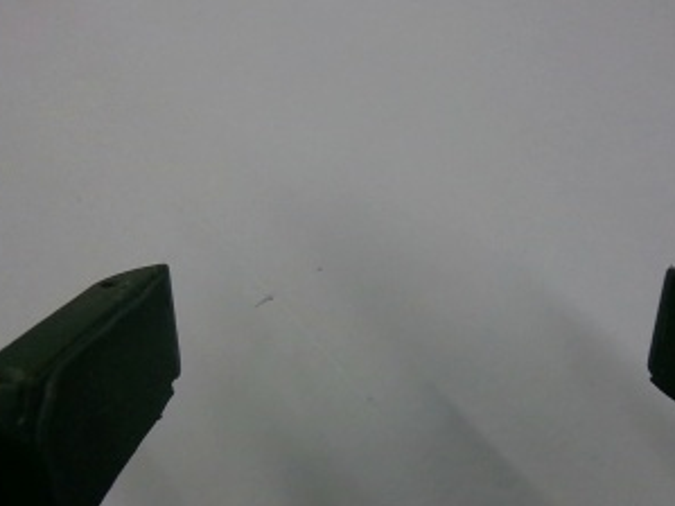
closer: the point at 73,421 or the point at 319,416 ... the point at 73,421
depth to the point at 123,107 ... 19.3 centimetres
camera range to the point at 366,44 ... 21.6 centimetres
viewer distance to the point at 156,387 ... 8.4 centimetres
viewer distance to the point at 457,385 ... 13.7 centimetres
